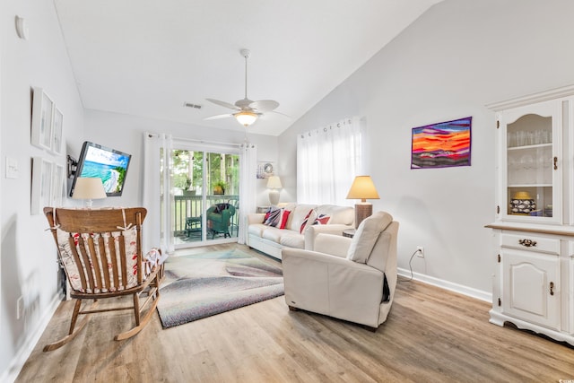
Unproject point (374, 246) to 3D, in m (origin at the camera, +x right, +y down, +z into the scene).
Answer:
(0.71, 0.45, 2.13)

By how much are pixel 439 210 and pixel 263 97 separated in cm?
313

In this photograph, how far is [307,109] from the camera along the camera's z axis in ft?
16.7

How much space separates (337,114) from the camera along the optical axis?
444cm

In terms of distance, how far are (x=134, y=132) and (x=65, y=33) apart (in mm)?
1823

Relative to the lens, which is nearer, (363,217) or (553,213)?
(553,213)

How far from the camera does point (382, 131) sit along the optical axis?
3.68 m

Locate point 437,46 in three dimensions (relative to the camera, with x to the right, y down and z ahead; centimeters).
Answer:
(176, -170, 306)

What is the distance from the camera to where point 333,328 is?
215 cm

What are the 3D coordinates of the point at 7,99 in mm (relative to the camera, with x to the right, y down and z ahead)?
(-1637, -541, 1527)

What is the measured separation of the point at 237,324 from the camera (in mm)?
2246

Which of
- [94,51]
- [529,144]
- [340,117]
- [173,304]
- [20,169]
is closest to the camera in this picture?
[20,169]

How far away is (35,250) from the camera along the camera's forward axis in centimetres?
206

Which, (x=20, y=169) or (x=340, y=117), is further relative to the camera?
(x=340, y=117)

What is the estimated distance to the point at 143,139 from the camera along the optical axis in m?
4.54

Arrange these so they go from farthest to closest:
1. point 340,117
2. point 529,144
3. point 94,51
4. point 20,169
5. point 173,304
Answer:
point 340,117 → point 94,51 → point 173,304 → point 529,144 → point 20,169

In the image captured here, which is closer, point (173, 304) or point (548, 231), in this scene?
point (548, 231)

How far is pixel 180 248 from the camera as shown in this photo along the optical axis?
494 cm

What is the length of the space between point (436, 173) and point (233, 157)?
3873 mm

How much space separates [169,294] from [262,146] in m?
3.80

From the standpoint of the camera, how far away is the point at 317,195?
4.79 m

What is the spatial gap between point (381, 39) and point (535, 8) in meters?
1.53

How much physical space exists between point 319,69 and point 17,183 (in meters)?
3.64
